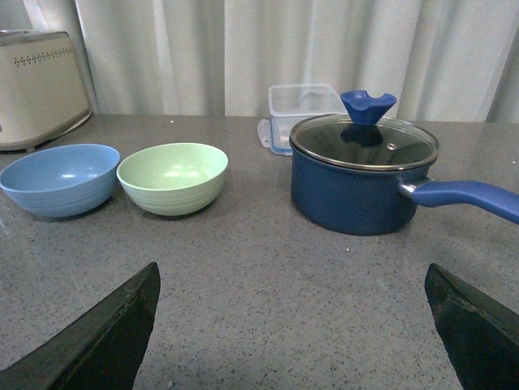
How much further along its pointing direction must the tool tip go to reach the level of the long blue handle at (498, 201)? (in centimeters) Answer in a sentence.
Only counting the approach direction, the long blue handle at (498, 201) is forward of the fingertip plane by 14.4 cm.
At what distance from the camera does the green bowl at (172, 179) appear? (in centimeters) Answer in a sentence.
The estimated depth of the green bowl from the camera is 45.7 cm.
Relative to the gripper, how far over to the left or right is the long blue handle at (498, 201)? (in centimeters) Answer in a sentence.
The arm's lateral step to align the jaws with the long blue handle at (498, 201) is 18.1 cm right.
In order to align with the green bowl, should the arm translate left or right? Answer in a sentence.
To center on the green bowl, the arm must translate left.
